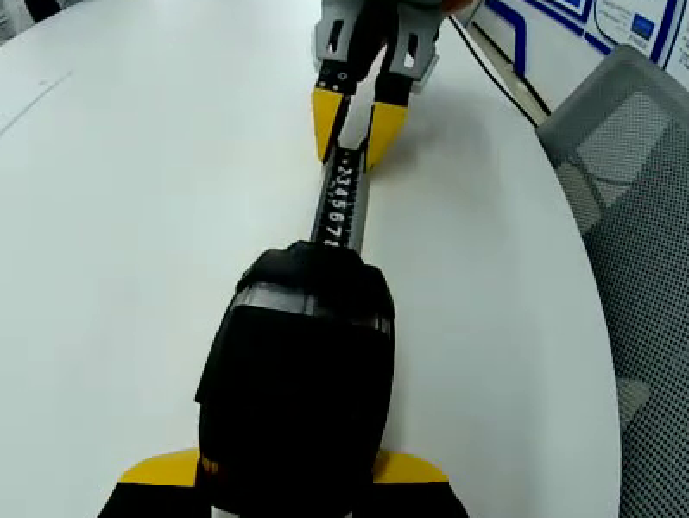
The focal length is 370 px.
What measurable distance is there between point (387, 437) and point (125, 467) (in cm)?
11.5

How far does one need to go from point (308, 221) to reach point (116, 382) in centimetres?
13.6

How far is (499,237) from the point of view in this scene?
228 millimetres

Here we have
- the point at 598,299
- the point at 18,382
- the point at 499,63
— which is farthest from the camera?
the point at 499,63

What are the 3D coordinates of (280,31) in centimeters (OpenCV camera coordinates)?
(-7.7, -31.6, 43.2)

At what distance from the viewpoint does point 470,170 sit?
0.269 meters

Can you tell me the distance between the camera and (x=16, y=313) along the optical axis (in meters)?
0.146

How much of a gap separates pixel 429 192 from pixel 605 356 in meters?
0.162

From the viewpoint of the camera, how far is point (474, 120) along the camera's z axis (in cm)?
32.6

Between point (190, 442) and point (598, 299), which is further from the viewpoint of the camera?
point (598, 299)

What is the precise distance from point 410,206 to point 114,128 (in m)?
0.254

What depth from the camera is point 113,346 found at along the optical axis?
14.8 centimetres

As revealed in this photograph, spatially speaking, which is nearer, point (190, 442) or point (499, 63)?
point (190, 442)

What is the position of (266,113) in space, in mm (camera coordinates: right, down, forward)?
(-62, -123, 285)

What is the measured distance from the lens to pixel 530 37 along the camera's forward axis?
2244 mm

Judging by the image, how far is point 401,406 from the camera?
0.152 metres

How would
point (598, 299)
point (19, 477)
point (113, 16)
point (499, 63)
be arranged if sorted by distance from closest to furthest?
point (19, 477) < point (598, 299) < point (113, 16) < point (499, 63)

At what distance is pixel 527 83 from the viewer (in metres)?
2.398

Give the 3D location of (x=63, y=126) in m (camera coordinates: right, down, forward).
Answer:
(-0.267, -0.137, 0.262)

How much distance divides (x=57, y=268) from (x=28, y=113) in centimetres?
28.9

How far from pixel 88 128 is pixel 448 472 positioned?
0.372 m

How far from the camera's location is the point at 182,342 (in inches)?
6.15

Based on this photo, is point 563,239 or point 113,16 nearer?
point 563,239
